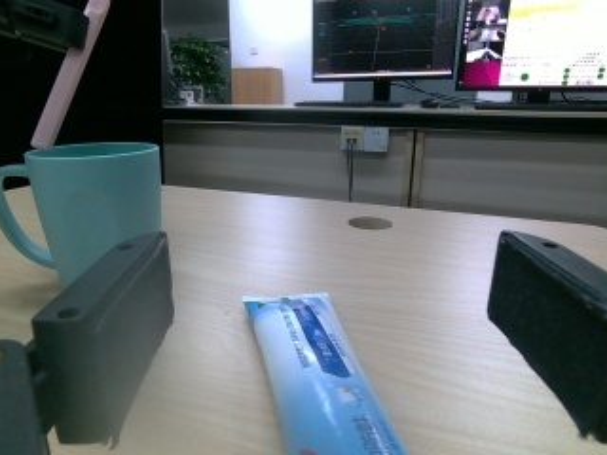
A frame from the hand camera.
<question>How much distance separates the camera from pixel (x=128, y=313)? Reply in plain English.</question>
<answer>The image puts pixel (x=128, y=313) at a depth of 7.3 cm.</answer>
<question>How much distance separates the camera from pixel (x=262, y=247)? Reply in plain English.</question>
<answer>The image puts pixel (x=262, y=247) at a depth of 38.7 cm.</answer>
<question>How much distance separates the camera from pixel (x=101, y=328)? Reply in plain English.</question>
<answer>The image puts pixel (x=101, y=328) at a depth of 6.3 cm.</answer>
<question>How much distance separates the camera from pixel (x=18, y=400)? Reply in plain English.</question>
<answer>The image puts pixel (x=18, y=400) at a depth of 5.0 cm.</answer>
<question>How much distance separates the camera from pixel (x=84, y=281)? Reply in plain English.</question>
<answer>The image puts pixel (x=84, y=281) at a depth of 7.2 cm.</answer>
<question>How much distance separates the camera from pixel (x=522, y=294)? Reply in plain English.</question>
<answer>The image puts pixel (x=522, y=294) at a depth of 8.1 cm.</answer>
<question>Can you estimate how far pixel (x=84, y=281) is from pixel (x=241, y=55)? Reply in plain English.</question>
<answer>Pixel (x=84, y=281) lies at a distance from pixel (x=241, y=55) of about 466.6 cm.</answer>
